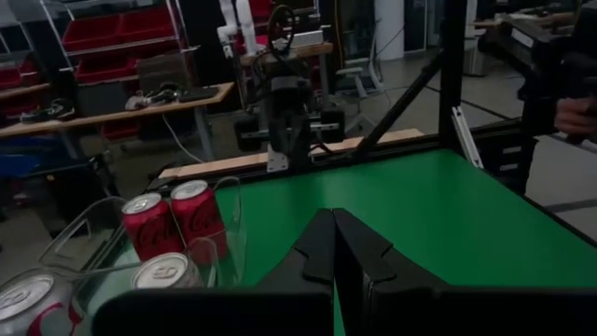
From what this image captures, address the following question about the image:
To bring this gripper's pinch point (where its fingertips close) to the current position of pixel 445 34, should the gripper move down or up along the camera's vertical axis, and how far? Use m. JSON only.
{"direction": "up", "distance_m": 0.312}

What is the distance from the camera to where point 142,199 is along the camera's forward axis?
453mm

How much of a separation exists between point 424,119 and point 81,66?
3688 millimetres

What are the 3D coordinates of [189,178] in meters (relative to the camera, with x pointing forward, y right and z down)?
(0.780, -0.286, 0.020)

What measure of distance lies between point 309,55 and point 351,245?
2.49m

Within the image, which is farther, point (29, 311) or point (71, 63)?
point (71, 63)

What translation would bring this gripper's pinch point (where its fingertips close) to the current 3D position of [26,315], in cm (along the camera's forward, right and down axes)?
(17.2, -26.8, 11.6)

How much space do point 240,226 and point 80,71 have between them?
144.66 inches

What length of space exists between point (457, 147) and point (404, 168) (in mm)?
152

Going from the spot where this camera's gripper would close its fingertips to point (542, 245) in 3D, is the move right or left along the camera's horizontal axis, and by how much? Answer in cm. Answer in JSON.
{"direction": "right", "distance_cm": 33.3}

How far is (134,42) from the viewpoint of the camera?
3.20 m

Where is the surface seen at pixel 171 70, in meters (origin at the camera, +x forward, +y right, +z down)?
(2.955, -1.273, -0.988)

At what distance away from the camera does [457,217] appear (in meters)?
0.51

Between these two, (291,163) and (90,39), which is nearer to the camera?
(291,163)

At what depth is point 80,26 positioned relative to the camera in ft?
10.51

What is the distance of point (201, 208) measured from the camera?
450 millimetres

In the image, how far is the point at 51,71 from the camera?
3382 millimetres

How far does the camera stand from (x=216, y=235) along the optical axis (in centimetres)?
47.3

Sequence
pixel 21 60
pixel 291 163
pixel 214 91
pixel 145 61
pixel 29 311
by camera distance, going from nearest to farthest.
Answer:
1. pixel 29 311
2. pixel 291 163
3. pixel 214 91
4. pixel 145 61
5. pixel 21 60

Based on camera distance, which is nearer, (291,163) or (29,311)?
(29,311)

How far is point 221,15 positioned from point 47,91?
2.08 meters

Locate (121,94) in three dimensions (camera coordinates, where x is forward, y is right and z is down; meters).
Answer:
(2.402, -1.434, -0.611)

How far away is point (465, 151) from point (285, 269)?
2.379 ft

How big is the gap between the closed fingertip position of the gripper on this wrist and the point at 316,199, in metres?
0.51

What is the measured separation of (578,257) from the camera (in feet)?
1.30

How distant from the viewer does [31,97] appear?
314.4cm

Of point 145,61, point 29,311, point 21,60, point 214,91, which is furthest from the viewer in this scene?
point 21,60
